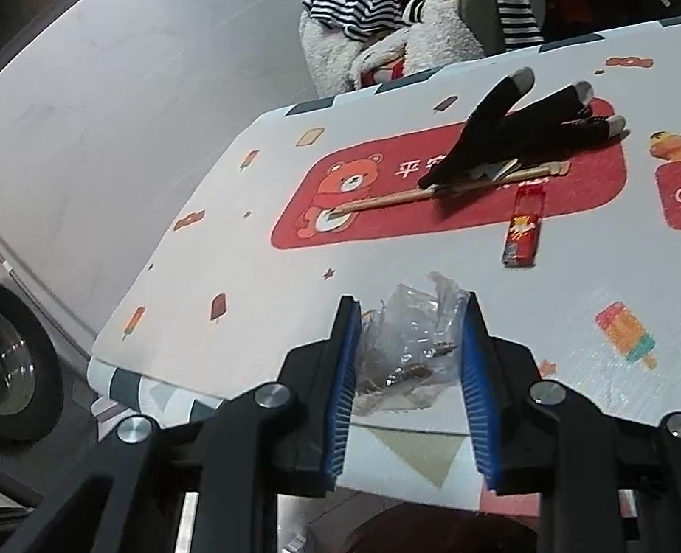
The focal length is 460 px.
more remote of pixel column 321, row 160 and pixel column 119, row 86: pixel column 119, row 86
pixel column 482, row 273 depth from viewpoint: 12.9 in
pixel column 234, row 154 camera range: 30.1 in
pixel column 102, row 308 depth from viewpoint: 53.4 in
